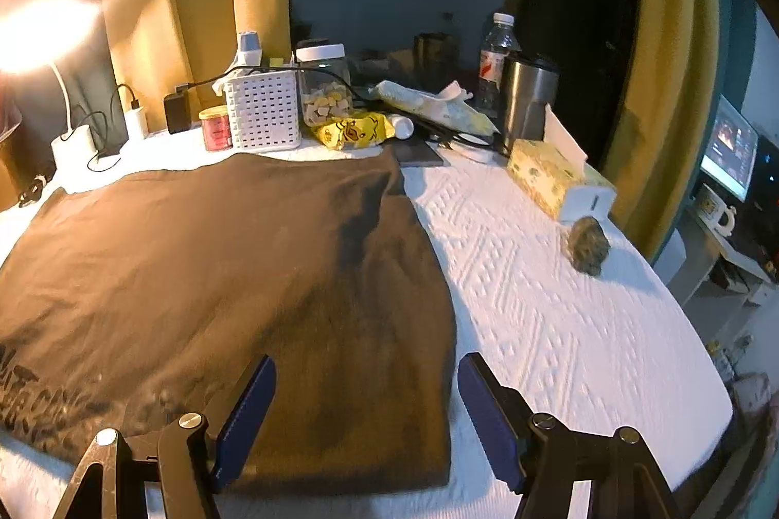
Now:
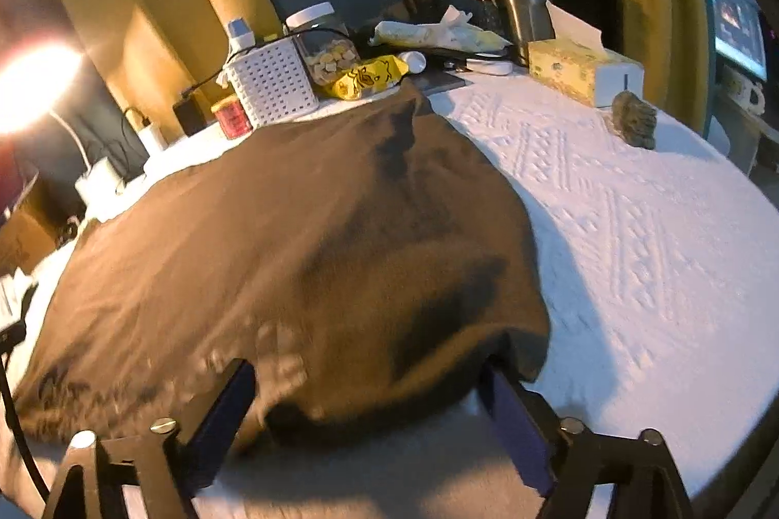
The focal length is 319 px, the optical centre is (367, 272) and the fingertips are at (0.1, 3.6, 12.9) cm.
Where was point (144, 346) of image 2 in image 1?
[96, 359]
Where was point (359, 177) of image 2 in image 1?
[319, 253]
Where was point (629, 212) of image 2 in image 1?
[550, 341]
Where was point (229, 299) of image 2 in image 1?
[183, 342]
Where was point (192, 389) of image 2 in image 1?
[140, 418]
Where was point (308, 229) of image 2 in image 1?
[265, 293]
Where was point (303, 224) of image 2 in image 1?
[262, 285]
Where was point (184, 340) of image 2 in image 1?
[136, 368]
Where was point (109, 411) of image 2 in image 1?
[57, 411]
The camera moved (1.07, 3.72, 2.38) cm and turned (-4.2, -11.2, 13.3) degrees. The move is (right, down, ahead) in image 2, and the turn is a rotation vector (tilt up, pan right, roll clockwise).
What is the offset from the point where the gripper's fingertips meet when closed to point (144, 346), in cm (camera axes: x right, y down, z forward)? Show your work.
Same point in image 1: (96, 359)
Lens distortion: too large to triangulate
Depth by eye ≈ 17.2 cm
Right of the camera ≈ -14.9 cm
Down from the camera ≈ 5.0 cm
Offset = (right, down, depth) − fingertips = (-14.9, 5.0, 17.2) − (0.1, 3.6, 12.9) = (-15.0, 1.4, 4.3) cm
If I closed now, would that point be between the fingertips? no
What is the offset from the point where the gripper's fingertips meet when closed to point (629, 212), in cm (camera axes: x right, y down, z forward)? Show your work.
Same point in image 1: (550, 341)
Lens distortion: too large to triangulate
Depth by eye ≈ 14.2 cm
Right of the camera ≈ 15.9 cm
Down from the camera ≈ -3.7 cm
Offset = (right, down, depth) − fingertips = (15.9, -3.7, 14.2) − (0.1, 3.6, 12.9) = (15.8, -7.3, 1.3) cm
If I closed now, would that point be between the fingertips? no
